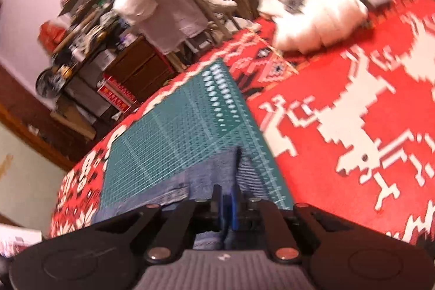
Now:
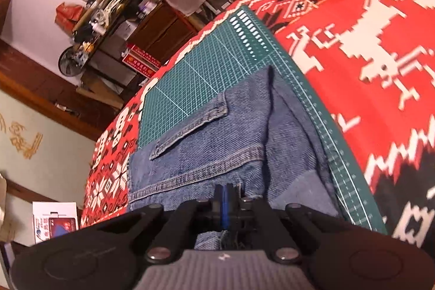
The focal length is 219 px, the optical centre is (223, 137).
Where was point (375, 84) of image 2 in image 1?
[352, 178]
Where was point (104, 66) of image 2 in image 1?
[80, 93]
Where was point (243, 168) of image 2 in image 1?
hidden
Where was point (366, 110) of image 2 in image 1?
[338, 208]
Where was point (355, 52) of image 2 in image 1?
[334, 135]
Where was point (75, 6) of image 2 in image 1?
[59, 27]
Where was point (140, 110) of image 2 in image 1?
[105, 158]
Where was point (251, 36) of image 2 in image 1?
[223, 100]
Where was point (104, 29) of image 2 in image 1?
[83, 55]
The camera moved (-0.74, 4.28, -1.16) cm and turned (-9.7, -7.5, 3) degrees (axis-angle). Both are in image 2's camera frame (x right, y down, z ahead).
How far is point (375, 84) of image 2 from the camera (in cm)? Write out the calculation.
Match in image 1: (352, 178)
Lens distortion: too large to triangulate
Depth by eye ≈ 13.5 cm
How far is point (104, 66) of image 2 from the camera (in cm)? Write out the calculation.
Match in image 1: (80, 93)
Lens distortion: too large to triangulate
Depth by eye ≈ 209.2 cm
